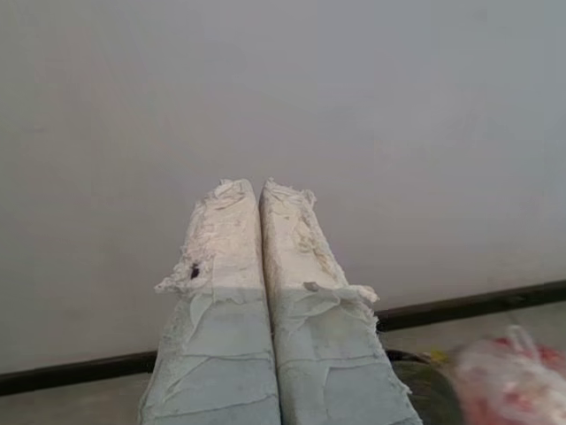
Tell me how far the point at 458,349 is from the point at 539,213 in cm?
24.1

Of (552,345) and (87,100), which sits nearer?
(87,100)

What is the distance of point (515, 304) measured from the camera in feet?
3.155

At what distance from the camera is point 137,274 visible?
2.343 feet

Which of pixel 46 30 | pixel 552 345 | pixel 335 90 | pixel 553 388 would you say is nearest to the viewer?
pixel 46 30

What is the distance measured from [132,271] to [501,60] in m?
0.477

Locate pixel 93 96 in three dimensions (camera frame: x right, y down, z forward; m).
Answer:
(-0.178, -0.108, 0.522)

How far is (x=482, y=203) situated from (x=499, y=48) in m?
0.232

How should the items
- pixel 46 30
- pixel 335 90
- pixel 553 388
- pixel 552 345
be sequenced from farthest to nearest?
pixel 552 345 → pixel 553 388 → pixel 335 90 → pixel 46 30

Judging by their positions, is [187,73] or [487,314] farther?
[487,314]

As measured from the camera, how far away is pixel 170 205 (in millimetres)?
643

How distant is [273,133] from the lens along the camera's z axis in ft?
1.989

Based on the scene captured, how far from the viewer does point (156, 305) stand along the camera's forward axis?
769 millimetres

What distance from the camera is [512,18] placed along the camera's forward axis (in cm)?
57.7

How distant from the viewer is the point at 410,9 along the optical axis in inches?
21.38

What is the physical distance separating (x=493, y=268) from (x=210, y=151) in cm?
50.5

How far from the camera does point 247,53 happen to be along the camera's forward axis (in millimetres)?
532

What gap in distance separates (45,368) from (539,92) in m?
0.748

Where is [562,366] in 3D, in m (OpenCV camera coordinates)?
(0.362, 0.203, 0.795)

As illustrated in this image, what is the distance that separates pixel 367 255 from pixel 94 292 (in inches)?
14.54

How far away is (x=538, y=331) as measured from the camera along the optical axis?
94.0cm

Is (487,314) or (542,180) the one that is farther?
(487,314)

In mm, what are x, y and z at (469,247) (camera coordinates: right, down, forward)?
(254, 50, 835)
